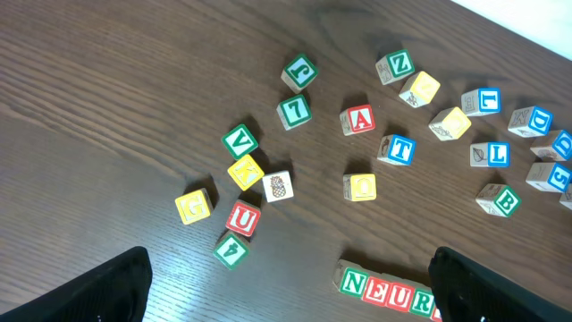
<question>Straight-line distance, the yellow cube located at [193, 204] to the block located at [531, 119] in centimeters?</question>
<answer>42.8 cm</answer>
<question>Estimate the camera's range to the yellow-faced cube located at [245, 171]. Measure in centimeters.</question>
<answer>32.0 cm</answer>
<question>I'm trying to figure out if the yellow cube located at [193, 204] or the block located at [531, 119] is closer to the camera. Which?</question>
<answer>The yellow cube</answer>
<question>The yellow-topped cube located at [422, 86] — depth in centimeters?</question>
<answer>35.0 cm</answer>
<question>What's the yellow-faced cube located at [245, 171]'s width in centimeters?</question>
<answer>2.9 cm</answer>
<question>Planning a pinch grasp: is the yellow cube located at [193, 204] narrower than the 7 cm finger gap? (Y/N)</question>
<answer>Y</answer>
